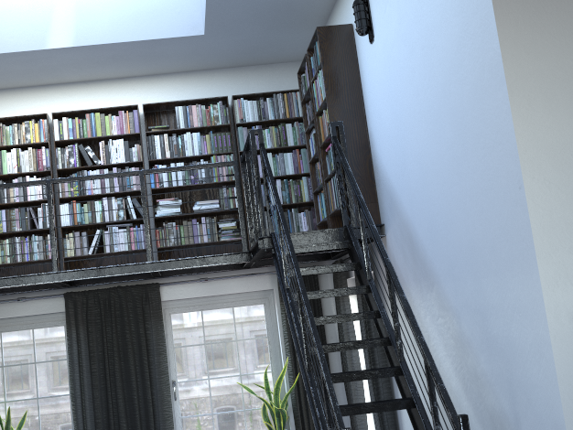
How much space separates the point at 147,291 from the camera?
7880mm

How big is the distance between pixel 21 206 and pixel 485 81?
531 cm

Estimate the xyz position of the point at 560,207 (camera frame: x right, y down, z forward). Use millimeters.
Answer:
(1205, -36, 3705)

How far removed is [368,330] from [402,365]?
1.59 metres

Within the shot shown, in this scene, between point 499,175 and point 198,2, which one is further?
point 198,2

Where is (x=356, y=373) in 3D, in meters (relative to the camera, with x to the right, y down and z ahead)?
(0.42, 0.96, 4.97)

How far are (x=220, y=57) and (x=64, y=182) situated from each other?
80.7 inches

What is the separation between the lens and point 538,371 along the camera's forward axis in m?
3.77

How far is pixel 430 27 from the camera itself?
4682 millimetres

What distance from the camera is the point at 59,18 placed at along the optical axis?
23.6 feet

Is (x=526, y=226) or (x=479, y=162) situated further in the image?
(x=479, y=162)

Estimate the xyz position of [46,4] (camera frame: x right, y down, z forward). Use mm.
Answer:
(-2189, -1926, 7198)

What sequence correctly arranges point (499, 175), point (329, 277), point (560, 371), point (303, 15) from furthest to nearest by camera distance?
point (329, 277)
point (303, 15)
point (499, 175)
point (560, 371)

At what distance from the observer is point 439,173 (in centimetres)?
481

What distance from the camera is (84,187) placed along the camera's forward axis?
25.5ft

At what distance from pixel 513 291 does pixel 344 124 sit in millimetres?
2709

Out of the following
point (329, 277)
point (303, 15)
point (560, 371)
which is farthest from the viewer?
point (329, 277)

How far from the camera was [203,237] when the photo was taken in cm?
785

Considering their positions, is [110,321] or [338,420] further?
[110,321]

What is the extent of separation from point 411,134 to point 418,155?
0.17 meters

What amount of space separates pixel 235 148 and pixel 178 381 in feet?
7.92

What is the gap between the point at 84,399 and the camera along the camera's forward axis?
7.63m

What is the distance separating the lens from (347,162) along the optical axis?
5.98 m
